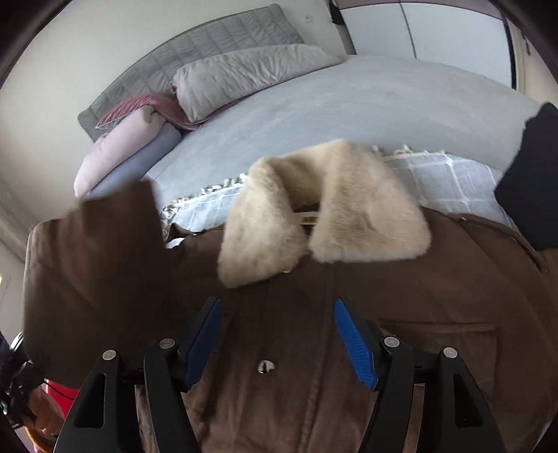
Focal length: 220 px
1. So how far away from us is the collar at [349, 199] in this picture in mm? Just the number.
225
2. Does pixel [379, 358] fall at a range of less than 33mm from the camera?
No.
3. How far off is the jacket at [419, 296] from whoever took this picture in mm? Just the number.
148
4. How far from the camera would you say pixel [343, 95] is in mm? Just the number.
529
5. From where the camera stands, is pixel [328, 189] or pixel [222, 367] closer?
pixel [222, 367]
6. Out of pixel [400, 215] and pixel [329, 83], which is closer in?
pixel [400, 215]
